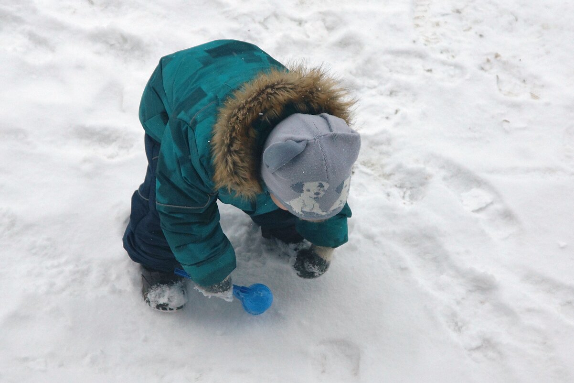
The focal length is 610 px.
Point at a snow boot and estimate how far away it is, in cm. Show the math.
Pixel: (163, 289)
Endpoints: (141, 271), (184, 305)
Size in pixels = √((184 − 141)² + (305 − 271)²) = 55 px
Physical size ≈ 12.8 cm
Distance from the camera = focal length × physical size / size in pixels = 610 × 12.8 / 55 = 142.0 cm
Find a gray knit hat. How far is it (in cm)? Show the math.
Pixel: (310, 164)
Endpoints: (304, 218), (316, 115)
Size in pixels = √((316 − 304)² + (218 − 115)²) = 104 px
Physical size ≈ 18.8 cm
Distance from the camera = focal length × physical size / size in pixels = 610 × 18.8 / 104 = 110.3 cm
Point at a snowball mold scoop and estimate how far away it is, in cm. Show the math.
Pixel: (247, 295)
Endpoints: (174, 271), (271, 303)
Size in pixels = √((271 − 174)² + (303 − 271)²) = 102 px
Physical size ≈ 24.0 cm
Distance from the camera = focal length × physical size / size in pixels = 610 × 24.0 / 102 = 143.5 cm
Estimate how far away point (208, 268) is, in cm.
133.0
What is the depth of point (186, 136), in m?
1.210
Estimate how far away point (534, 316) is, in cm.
142.6
